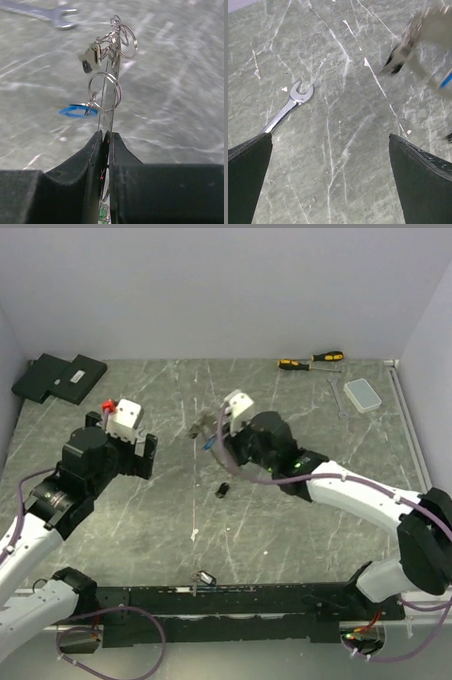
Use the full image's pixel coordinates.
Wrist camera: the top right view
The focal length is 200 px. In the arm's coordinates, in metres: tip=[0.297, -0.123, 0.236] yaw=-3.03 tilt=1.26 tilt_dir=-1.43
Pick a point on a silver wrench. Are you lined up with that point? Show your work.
Silver wrench: pixel (288, 107)
Spot straight below the gripper: (347, 168)
Gap right in the picture ~ -0.117 m
Gap up in the picture ~ 0.117 m
Picture right, in the arm's axes = (cos(yaw), sin(yaw)) = (cos(-3.03), sin(-3.03)) = (-0.994, -0.111)
Picture up, in the arm's axes = (-sin(yaw), cos(yaw)) = (0.111, -0.994)
Move = gap right * picture right + gap up * picture up = -0.117 * (-0.994, -0.111) + 0.117 * (0.111, -0.994) = (0.129, -0.103) m
New position = tip + move = (0.297, -0.123) + (0.129, -0.103) = (0.426, -0.226) m
Length of the move = sqrt(0.129**2 + (-0.103)**2) = 0.165 m
Lined up (within 0.02 m)? 0.165 >= 0.02, so no
